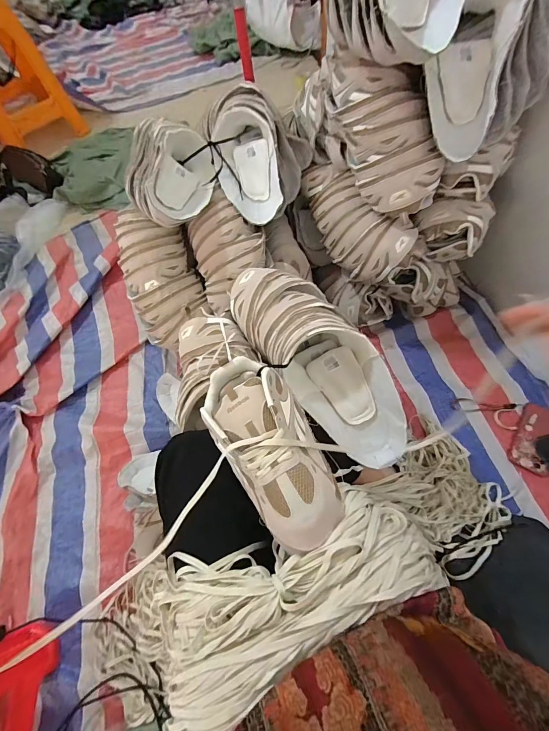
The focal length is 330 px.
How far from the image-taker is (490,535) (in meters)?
0.650

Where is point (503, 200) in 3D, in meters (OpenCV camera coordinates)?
(0.563, -0.405, 0.802)

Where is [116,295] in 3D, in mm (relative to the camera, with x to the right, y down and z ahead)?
(-509, -227, 1054)

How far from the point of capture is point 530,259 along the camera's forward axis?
30.95 inches

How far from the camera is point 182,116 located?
1573 mm

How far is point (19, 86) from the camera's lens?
4.550 ft

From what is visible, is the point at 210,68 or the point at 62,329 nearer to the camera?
the point at 62,329

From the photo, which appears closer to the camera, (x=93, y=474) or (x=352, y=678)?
(x=352, y=678)

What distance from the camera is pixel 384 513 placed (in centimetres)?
43.1

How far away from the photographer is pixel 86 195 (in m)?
1.216

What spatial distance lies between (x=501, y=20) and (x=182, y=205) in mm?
622

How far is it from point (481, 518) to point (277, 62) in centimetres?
212.3

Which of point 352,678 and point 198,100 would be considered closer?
point 352,678

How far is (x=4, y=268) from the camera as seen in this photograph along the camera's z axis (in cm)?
106.0

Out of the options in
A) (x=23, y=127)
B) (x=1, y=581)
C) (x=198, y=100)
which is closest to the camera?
(x=1, y=581)

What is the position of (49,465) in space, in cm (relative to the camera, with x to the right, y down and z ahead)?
(-54.8, 24.3, 79.4)

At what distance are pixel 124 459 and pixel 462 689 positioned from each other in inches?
29.68

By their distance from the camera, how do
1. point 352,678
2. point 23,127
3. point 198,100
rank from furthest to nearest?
point 198,100
point 23,127
point 352,678

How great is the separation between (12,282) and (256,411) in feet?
3.617

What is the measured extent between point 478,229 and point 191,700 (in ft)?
2.835

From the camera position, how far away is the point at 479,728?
189 millimetres

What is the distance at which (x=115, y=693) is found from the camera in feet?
1.923

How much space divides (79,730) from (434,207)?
1.190 m
